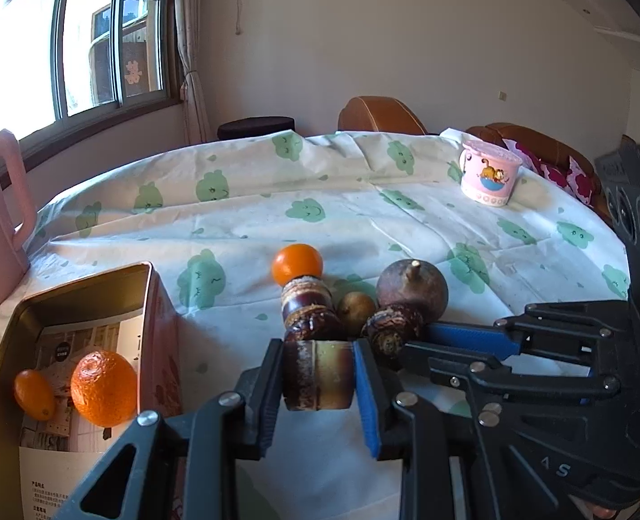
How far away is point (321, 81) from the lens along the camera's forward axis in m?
1.999

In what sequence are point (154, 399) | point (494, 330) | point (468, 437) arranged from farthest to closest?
1. point (494, 330)
2. point (154, 399)
3. point (468, 437)

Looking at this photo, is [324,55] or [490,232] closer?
[490,232]

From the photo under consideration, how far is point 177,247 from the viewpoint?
0.798 feet

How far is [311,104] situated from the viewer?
2.127 meters

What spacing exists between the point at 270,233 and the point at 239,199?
90 mm

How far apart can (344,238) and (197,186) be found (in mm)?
207

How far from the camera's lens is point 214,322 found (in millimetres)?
178

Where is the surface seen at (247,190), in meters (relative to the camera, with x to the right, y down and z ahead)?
(-0.095, -0.091, 0.343)

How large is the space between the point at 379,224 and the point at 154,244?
0.233 m

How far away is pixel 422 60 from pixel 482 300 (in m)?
2.542

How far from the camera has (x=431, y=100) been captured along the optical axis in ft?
6.727

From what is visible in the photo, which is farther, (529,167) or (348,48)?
(348,48)

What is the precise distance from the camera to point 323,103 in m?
2.125

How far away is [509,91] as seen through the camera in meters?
1.863

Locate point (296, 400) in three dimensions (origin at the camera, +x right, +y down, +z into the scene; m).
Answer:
(-0.009, 0.056, 0.101)

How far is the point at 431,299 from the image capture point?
6.07 inches

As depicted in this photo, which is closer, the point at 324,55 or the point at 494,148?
the point at 494,148

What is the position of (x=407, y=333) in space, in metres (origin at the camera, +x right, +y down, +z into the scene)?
(0.046, 0.038, 0.136)

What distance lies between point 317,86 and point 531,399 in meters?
2.499

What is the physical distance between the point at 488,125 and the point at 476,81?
0.458m

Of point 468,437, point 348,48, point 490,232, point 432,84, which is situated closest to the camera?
point 468,437

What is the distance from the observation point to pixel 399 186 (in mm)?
384
